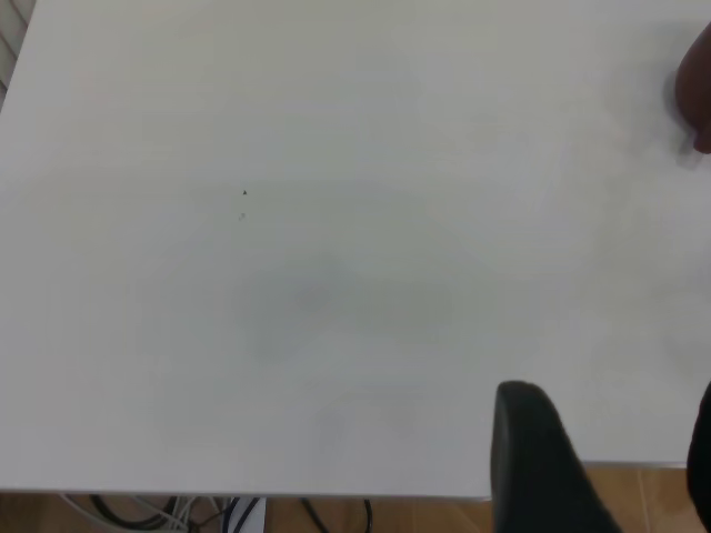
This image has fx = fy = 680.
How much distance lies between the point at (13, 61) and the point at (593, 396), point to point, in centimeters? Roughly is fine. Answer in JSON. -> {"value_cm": 59}
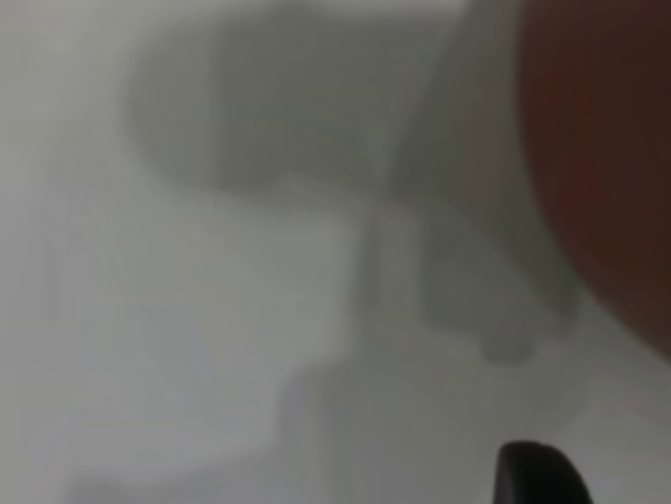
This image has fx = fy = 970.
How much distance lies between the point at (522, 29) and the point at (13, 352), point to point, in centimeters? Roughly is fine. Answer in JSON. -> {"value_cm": 11}
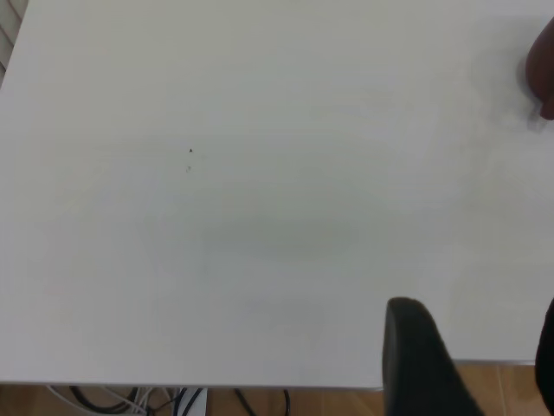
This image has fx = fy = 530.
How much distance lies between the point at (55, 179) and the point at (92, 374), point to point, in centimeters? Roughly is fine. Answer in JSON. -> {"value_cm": 21}
